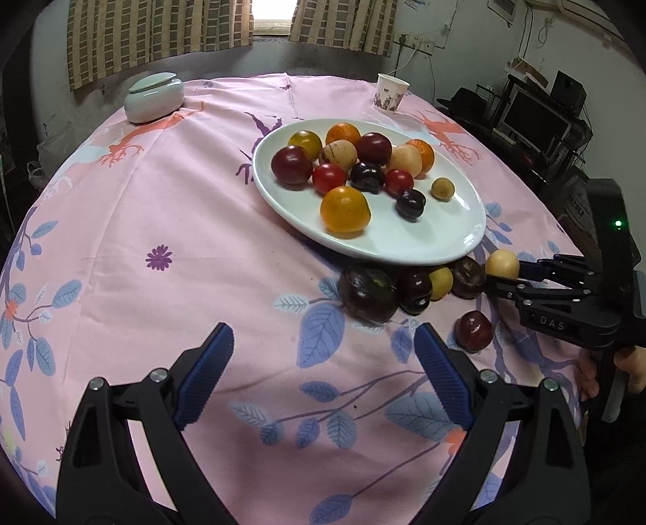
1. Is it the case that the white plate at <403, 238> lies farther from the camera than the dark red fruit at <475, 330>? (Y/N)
Y
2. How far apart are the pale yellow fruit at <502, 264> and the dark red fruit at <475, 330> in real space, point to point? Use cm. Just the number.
8
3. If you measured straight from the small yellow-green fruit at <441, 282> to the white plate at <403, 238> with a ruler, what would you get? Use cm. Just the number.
6
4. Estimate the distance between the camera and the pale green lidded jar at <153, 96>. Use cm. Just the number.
32
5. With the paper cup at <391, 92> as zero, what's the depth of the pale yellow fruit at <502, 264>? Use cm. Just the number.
-24
